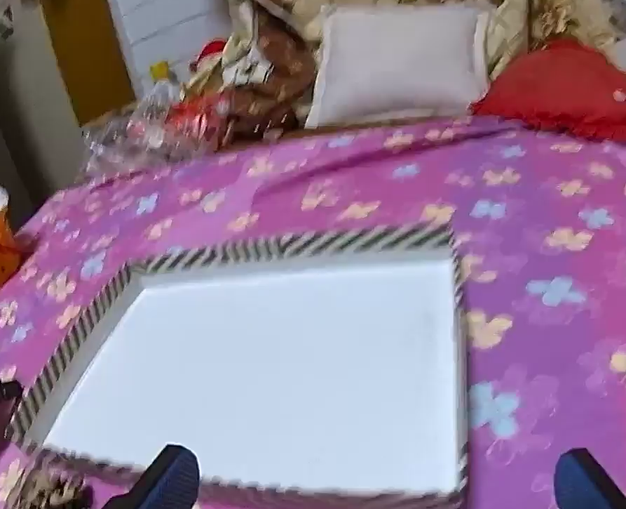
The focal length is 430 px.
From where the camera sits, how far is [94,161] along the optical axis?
98.0 cm

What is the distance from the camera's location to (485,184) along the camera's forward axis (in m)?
0.462

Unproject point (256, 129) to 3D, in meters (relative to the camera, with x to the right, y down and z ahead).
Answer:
(-0.142, -0.304, 1.007)

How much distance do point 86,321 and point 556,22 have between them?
3.431 ft

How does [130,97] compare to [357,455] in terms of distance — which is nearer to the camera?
[357,455]

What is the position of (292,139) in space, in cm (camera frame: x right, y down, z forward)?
(-5.1, -26.6, 96.8)

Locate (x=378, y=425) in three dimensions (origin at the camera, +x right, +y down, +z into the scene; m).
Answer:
(0.036, 0.097, 0.228)

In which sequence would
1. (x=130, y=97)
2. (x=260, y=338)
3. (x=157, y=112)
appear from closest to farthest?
(x=260, y=338), (x=157, y=112), (x=130, y=97)

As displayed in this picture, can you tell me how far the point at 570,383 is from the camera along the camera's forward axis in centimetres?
21.2

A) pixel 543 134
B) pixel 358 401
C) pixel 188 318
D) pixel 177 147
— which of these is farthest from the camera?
pixel 177 147

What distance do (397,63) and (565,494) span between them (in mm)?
952

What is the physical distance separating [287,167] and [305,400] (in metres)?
0.446

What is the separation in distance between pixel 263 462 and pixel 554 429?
0.167 metres

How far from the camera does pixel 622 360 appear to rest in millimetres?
212

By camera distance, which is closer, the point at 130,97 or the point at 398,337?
the point at 398,337

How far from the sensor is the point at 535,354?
23.9 centimetres

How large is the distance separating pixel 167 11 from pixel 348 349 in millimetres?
1323

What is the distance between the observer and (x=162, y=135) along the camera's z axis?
3.468 feet

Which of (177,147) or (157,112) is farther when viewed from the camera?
(157,112)

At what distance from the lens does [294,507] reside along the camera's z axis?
180mm

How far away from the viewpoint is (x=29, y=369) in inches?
15.24

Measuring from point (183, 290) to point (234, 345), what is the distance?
0.121 m

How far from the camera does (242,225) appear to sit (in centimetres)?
52.0
